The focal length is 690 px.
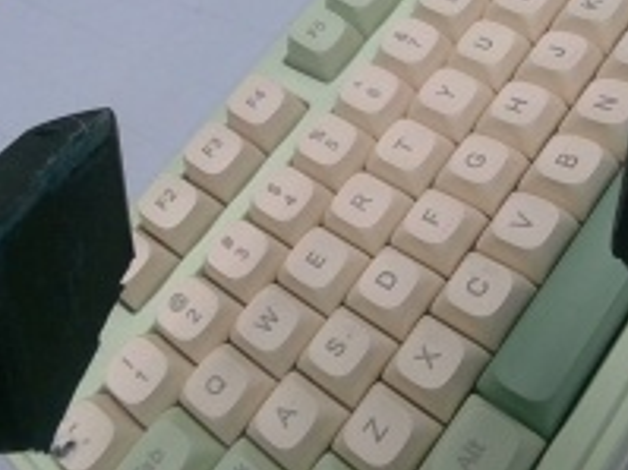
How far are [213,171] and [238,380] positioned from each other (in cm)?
5.8

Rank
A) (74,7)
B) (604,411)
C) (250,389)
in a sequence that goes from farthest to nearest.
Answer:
(74,7), (250,389), (604,411)

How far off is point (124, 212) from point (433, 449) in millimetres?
81

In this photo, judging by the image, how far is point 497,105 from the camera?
173 mm

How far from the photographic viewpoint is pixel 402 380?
0.489ft

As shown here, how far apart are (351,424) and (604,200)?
0.250 feet

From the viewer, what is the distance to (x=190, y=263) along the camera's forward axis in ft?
0.608

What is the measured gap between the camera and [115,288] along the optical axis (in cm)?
10.1

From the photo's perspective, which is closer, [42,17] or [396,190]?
[396,190]

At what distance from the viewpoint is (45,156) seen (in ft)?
0.291

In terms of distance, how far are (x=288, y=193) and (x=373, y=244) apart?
0.087 feet

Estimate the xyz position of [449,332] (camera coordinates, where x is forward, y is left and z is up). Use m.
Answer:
(0.149, -0.030, -0.021)

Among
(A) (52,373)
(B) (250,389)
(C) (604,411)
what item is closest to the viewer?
(A) (52,373)

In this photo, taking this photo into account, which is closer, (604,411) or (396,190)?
(604,411)

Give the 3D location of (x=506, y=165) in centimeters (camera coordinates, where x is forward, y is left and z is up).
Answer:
(16.4, -4.7, 1.7)

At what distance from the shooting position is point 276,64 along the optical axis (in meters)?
0.210

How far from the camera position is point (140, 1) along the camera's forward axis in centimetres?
31.1

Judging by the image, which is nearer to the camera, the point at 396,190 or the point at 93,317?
the point at 93,317

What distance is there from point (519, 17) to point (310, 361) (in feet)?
0.357

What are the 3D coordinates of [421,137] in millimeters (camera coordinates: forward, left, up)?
(176, -28, 25)

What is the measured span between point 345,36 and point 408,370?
10.1 cm

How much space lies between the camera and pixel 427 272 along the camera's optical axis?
0.524 ft

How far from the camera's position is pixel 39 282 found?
81 mm
